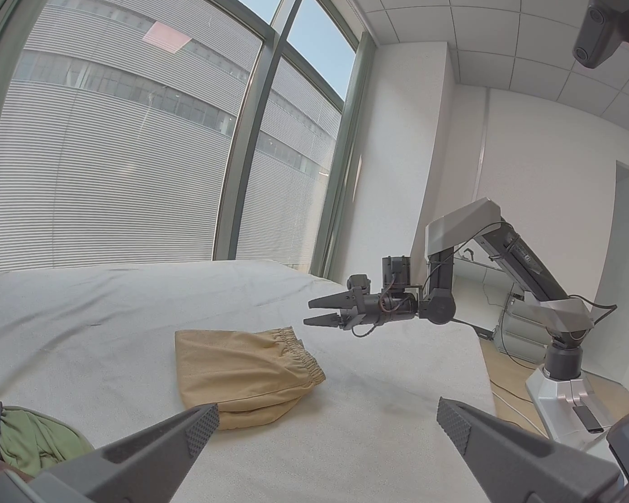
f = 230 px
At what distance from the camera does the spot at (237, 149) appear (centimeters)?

147.1 cm.

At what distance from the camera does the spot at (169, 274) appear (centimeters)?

92.4 cm.

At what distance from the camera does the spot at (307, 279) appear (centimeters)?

136.8 cm.

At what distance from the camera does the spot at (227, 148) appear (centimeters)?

147.7 cm.

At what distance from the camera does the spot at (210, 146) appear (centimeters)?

137.1 cm.

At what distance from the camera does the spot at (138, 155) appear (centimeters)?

102.5 cm.

